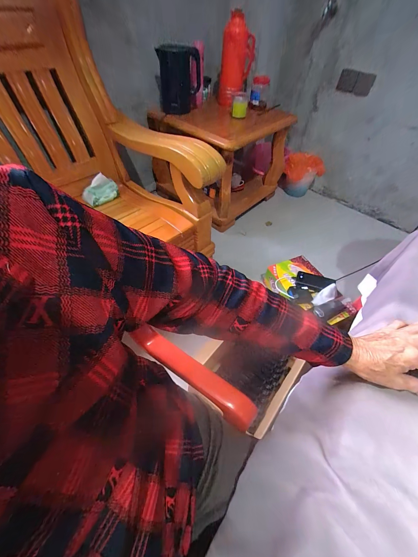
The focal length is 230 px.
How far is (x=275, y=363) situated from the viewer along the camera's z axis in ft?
2.840

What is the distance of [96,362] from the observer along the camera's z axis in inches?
6.84

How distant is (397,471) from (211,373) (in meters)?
0.260

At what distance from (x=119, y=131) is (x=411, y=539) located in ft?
3.942

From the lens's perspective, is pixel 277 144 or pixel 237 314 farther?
pixel 277 144

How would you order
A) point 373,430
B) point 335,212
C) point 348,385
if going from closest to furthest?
point 373,430 → point 348,385 → point 335,212

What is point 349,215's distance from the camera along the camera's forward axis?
1760mm

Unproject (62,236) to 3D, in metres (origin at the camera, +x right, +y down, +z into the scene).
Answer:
(-0.107, -0.031, 0.168)

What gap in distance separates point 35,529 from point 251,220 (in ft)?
5.286

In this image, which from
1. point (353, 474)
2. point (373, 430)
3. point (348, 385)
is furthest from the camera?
point (348, 385)

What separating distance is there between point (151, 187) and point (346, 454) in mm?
1630

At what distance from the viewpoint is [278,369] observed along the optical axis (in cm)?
85.6

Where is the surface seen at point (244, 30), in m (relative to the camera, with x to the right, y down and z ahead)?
(0.190, -1.335, 1.239)

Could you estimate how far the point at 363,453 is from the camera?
11.64 inches

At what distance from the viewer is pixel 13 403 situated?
0.138m

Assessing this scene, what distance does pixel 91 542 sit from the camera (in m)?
0.196

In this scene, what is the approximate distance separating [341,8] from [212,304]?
6.116 feet

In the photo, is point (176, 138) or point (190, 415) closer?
point (190, 415)

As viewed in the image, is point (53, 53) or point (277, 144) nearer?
point (53, 53)

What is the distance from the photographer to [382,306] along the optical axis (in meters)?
0.482

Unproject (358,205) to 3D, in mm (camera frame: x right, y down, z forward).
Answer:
(1111, -543, 1714)

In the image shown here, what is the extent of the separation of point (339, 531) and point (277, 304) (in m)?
0.256

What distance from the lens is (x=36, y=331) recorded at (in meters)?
0.154
